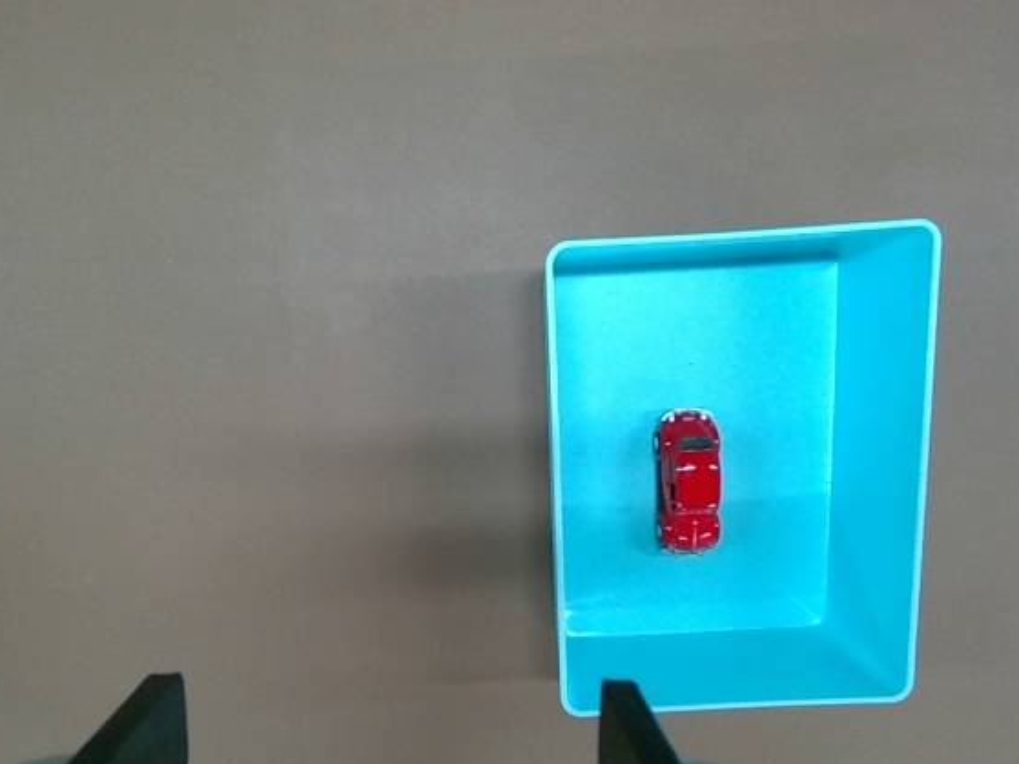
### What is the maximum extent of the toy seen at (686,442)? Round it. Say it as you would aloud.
Eleven centimetres

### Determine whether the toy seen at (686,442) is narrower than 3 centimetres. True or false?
False

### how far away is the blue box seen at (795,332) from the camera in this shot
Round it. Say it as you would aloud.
Fifty-three centimetres

